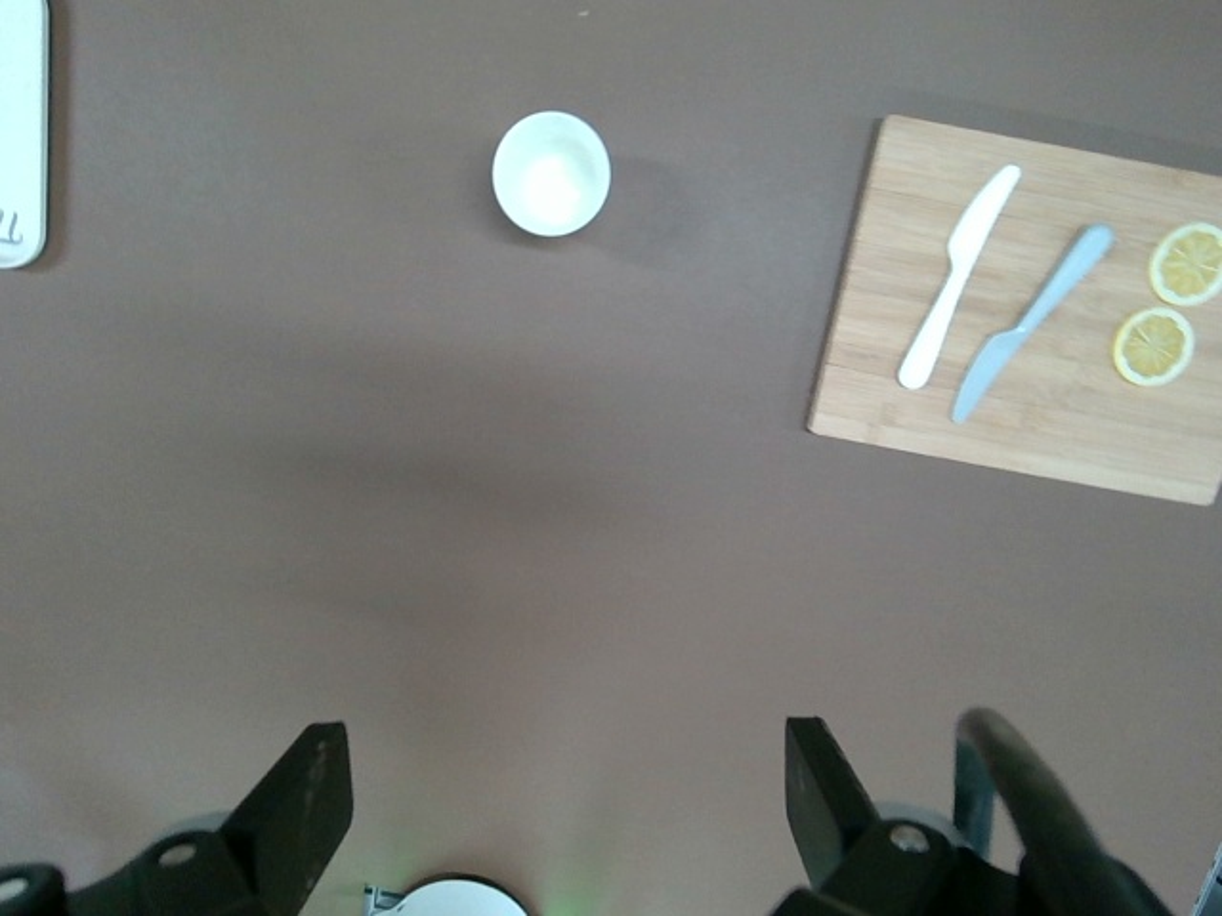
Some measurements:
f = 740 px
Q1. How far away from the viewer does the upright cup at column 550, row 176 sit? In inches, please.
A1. About 20.7 inches

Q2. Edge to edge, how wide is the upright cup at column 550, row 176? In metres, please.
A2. About 0.078 metres

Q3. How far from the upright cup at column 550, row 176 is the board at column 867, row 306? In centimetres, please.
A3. About 25.4 centimetres

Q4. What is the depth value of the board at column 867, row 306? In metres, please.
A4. About 0.556 metres

